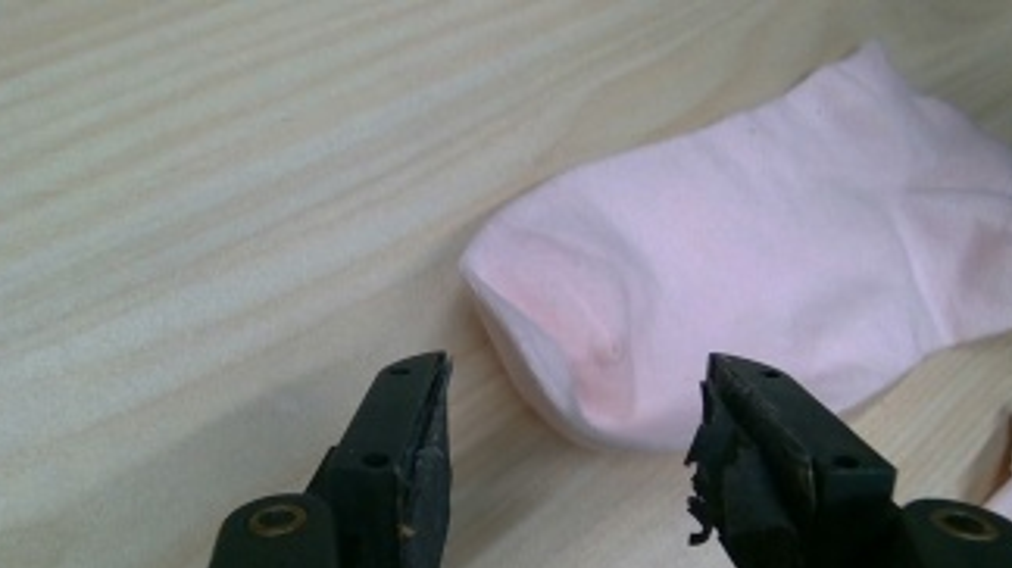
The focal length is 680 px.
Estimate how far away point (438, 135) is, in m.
0.153
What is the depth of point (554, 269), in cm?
12.8
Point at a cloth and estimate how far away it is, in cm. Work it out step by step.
Position in the image: (819, 241)
Edge pixels: (739, 117), (860, 401)
Size in the image = sqrt((860 - 739)**2 + (401 - 117)**2) = 309 px
Physical size ~ 8.0 cm
Depth = focal length * physical size / size in the image = 680 * 8.0 / 309 = 17.6 cm
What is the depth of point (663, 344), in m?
0.143
